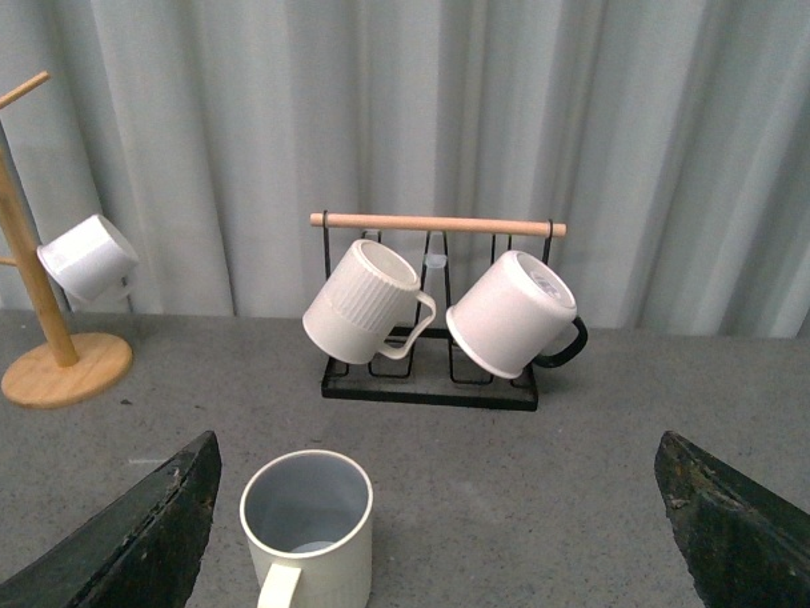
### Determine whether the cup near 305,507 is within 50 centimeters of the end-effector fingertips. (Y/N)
Y

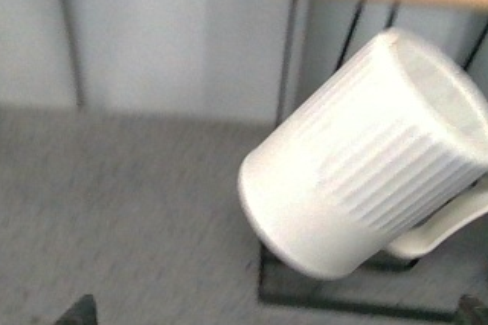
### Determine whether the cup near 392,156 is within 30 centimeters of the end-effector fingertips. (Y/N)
Y

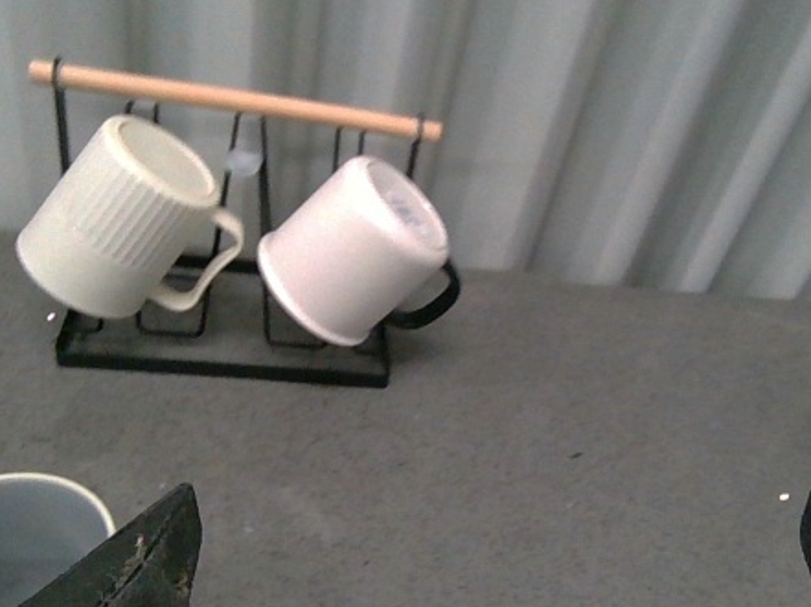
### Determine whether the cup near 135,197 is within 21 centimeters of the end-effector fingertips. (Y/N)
N

